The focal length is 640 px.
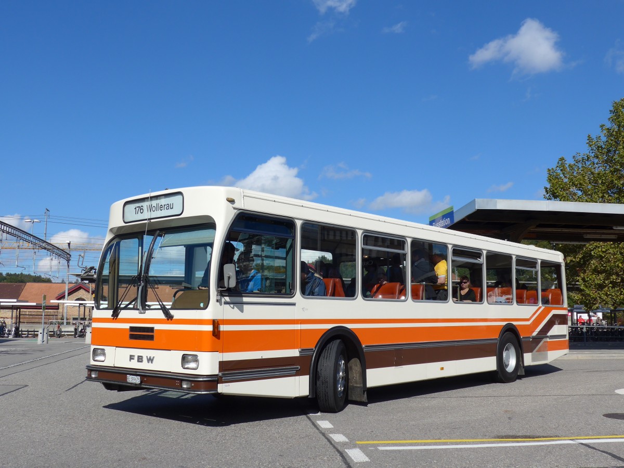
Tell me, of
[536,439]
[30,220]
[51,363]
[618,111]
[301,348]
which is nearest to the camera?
[536,439]

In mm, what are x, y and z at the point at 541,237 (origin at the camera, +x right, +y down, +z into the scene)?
(8391, 143, 23234)

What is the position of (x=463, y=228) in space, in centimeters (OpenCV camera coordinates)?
(497, -18, 2086)

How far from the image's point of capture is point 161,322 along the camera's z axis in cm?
754

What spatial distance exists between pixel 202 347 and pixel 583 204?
14.3 meters

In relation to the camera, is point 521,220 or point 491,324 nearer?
point 491,324

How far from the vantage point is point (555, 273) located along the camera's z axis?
1513cm

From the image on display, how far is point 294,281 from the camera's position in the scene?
8180 mm

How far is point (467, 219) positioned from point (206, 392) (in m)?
13.6

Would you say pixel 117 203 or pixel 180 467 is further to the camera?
pixel 117 203

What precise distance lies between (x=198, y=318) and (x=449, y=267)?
5.48 metres

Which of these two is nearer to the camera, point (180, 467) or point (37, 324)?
point (180, 467)

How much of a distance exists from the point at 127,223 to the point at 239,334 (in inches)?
91.2

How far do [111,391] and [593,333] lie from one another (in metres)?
28.1

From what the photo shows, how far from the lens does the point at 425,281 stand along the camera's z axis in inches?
417

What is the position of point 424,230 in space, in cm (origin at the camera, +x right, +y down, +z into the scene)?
(189, -6, 1069)

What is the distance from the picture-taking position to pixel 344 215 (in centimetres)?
911

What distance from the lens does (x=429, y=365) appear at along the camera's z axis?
10.5 metres

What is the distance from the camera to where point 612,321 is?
37094 mm

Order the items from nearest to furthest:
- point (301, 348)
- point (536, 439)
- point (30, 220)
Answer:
point (536, 439)
point (301, 348)
point (30, 220)

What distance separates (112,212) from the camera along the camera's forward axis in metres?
8.67

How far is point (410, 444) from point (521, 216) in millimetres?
13924

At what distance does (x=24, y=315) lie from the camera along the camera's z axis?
75000 millimetres
